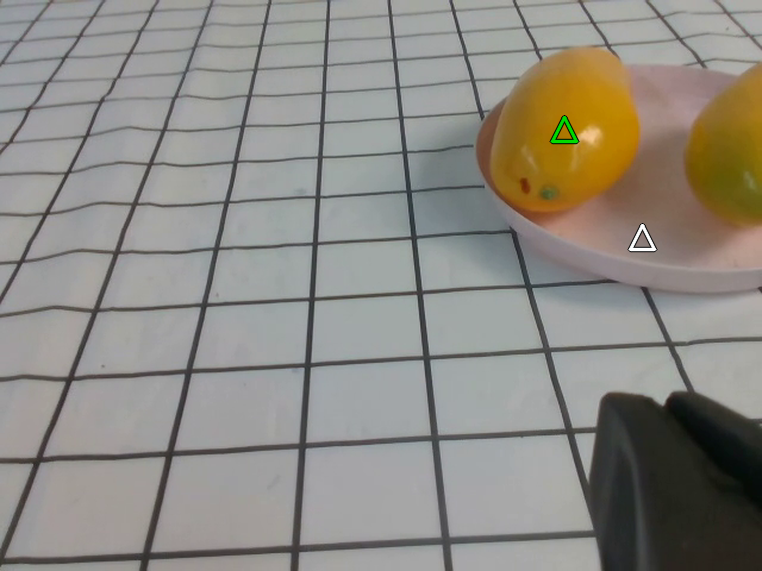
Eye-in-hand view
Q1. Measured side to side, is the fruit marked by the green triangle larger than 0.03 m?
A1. Yes

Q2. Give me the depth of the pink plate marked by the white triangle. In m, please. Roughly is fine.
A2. 0.33 m

